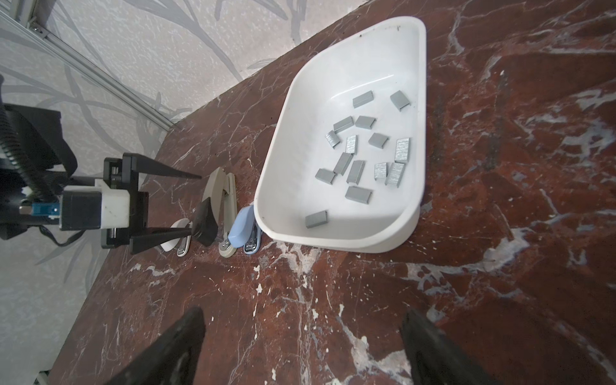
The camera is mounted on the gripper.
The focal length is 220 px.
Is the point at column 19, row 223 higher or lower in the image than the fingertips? higher
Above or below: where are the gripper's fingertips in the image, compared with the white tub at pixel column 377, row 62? below
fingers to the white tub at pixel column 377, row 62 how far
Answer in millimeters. 294 mm
